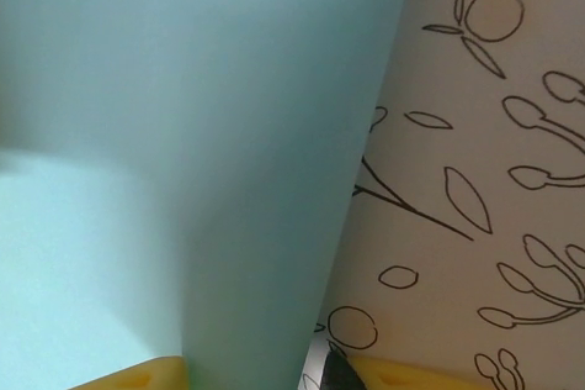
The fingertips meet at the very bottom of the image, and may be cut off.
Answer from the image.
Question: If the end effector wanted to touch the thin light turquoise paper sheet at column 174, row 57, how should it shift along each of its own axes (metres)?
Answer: Left: 0.015 m, then up: 0.058 m, then forward: 0.012 m.

